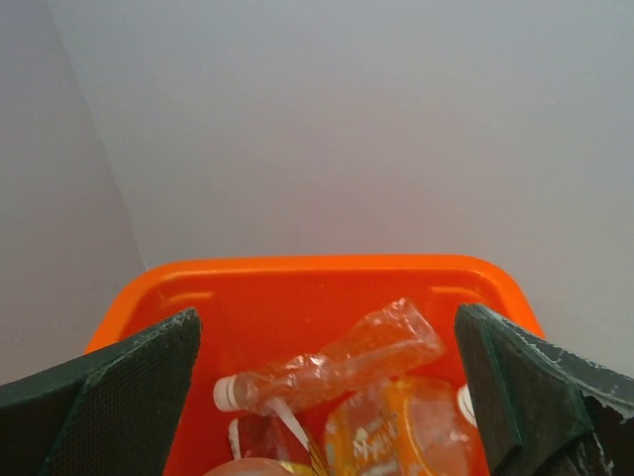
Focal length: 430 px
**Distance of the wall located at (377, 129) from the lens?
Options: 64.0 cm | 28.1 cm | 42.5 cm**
42.5 cm

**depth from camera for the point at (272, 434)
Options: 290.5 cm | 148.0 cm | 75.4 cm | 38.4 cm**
38.4 cm

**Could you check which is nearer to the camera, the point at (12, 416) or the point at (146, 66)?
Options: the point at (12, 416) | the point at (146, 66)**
the point at (12, 416)

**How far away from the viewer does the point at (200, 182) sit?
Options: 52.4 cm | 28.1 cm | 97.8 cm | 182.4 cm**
52.4 cm

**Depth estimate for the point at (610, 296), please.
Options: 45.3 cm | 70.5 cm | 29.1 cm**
45.3 cm

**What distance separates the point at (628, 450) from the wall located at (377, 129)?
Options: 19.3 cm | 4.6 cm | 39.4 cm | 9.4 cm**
39.4 cm

